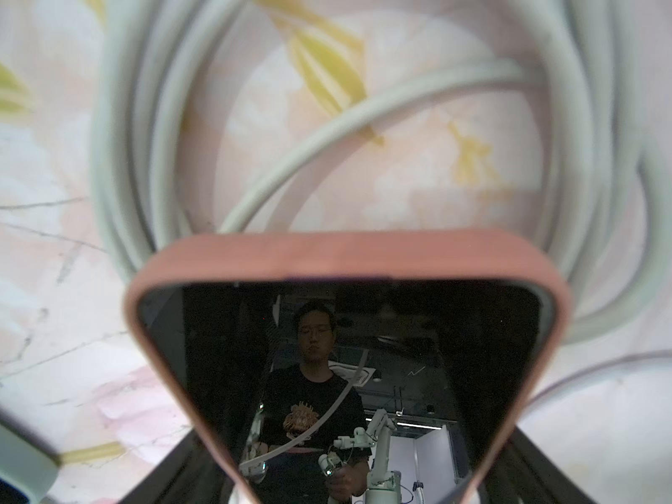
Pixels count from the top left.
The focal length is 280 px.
1. How do the point at (x=36, y=419) and the point at (x=224, y=135) compare, which is closer to the camera?
the point at (x=224, y=135)
2. distance the point at (x=36, y=419) and the point at (x=224, y=135)
Use millimeters.
135 mm
3. For the log: distance between the point at (x=299, y=482) and the point at (x=73, y=326)? Use millimeters.
87 mm
4. Order the point at (x=297, y=137) and the point at (x=73, y=326) by distance to the camera: which is closest?
the point at (x=297, y=137)
5. Measure the point at (x=137, y=219) to the point at (x=297, y=137), straight line. Use millimeters.
44 mm
